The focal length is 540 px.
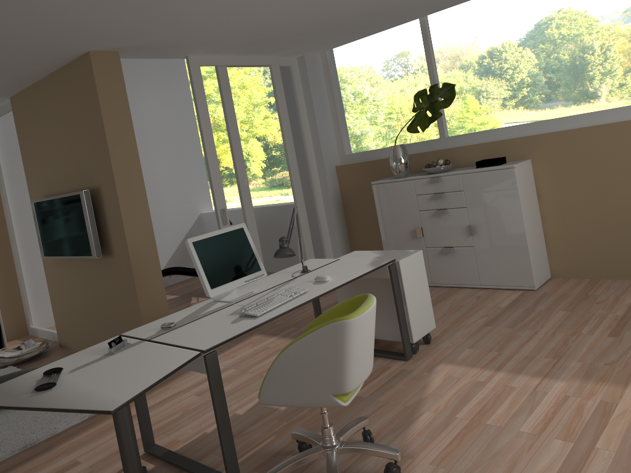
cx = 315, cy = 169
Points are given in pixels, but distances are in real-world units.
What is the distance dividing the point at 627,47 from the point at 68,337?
18.9 ft

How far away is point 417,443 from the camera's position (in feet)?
8.76

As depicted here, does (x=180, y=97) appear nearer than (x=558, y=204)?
No

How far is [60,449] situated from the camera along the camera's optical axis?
3315 millimetres

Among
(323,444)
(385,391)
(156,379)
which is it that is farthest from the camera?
(385,391)

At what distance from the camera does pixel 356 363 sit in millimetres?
2292

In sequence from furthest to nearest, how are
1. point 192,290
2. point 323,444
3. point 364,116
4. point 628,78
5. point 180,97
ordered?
point 180,97 → point 192,290 → point 364,116 → point 628,78 → point 323,444

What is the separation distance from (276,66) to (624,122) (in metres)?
3.42

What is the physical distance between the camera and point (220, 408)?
254 cm

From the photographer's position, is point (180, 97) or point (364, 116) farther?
point (180, 97)

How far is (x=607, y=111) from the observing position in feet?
14.7

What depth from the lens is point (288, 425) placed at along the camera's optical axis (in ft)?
10.1

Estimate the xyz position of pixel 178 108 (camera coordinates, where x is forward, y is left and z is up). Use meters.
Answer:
(8.27, 2.09, 0.93)

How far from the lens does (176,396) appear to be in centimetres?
379

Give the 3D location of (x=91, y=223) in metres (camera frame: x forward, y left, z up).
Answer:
(4.50, 1.86, -0.45)

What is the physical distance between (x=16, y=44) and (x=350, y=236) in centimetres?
398

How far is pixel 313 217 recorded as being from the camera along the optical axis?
20.5 ft

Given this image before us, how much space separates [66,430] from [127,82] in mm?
5177

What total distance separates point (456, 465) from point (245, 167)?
3.62 metres

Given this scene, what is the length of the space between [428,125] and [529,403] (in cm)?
287

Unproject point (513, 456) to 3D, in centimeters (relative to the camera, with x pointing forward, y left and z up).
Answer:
(243, -89, -129)

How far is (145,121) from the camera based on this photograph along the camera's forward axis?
784cm

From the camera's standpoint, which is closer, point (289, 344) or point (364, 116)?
point (289, 344)
